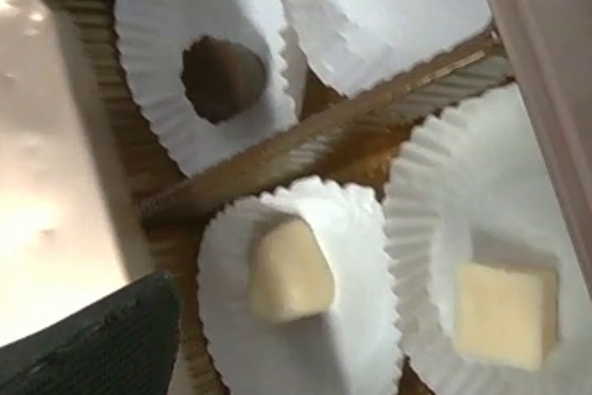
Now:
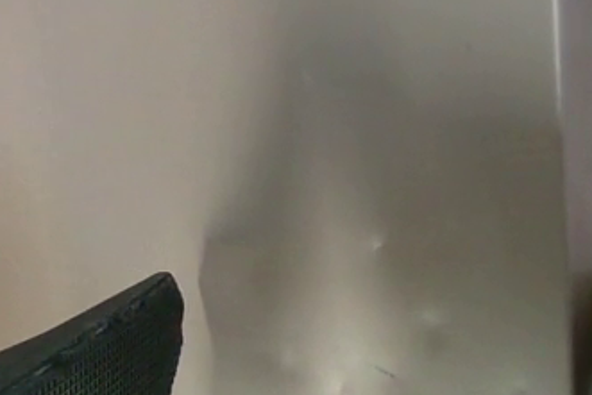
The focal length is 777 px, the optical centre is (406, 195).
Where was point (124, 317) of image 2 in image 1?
on the gripper
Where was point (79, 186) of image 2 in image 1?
hidden
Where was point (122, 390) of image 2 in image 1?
on the gripper
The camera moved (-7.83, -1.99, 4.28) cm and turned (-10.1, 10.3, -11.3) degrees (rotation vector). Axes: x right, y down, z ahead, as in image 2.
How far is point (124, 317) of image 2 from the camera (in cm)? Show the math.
Same point in image 1: it moves with the camera, so can't triangulate
Depth by eye ≈ 11.8 cm
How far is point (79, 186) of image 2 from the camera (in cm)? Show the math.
Same point in image 1: hidden, so can't triangulate
Depth by eye ≈ 16.3 cm
